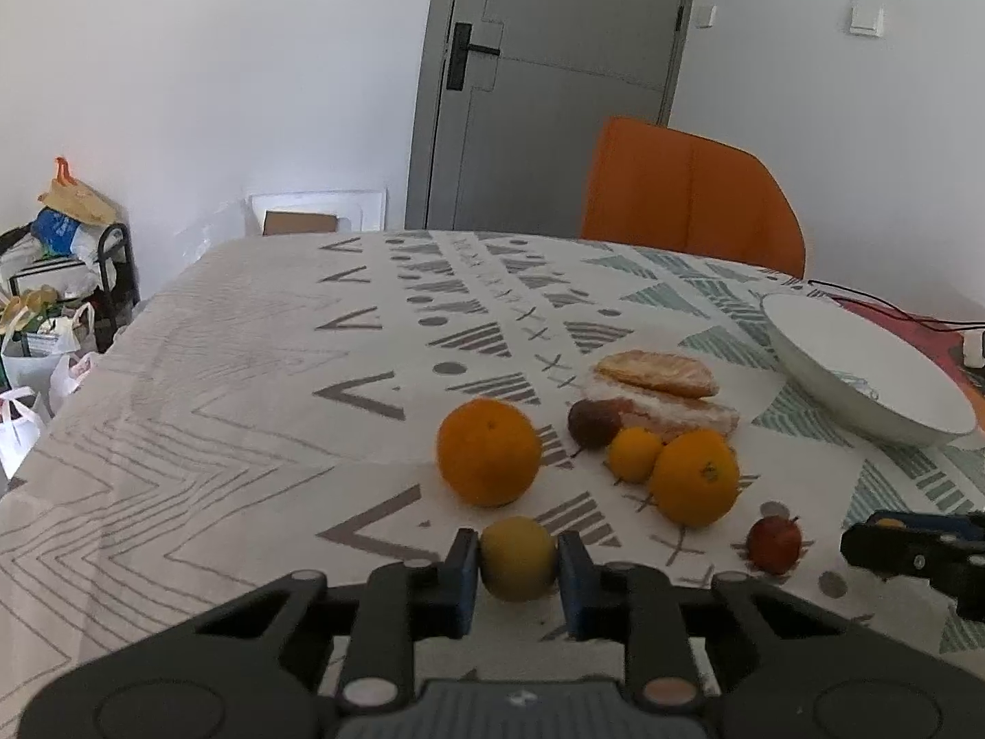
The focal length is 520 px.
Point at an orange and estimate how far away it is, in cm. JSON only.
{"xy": [490, 447], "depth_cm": 19.0}
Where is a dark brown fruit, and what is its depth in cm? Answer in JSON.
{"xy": [593, 419], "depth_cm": 23.8}
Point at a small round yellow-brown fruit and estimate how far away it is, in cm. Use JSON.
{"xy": [516, 546], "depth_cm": 13.6}
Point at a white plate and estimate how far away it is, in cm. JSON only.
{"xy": [856, 367], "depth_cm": 37.7}
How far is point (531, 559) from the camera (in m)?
0.135
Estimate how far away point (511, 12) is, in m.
1.235
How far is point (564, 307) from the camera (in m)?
0.353
